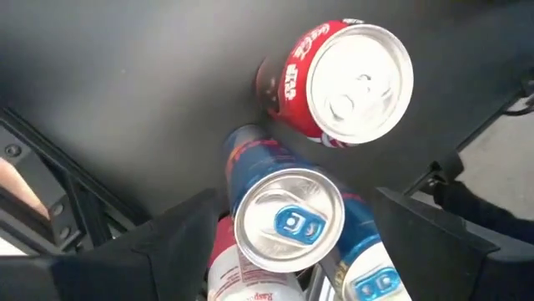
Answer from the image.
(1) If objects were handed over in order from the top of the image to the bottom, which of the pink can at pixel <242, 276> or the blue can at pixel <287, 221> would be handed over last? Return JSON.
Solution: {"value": "the pink can"}
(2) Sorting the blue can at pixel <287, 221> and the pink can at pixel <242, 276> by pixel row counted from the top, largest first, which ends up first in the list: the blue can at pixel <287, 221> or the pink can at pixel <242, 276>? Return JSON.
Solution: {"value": "the pink can"}
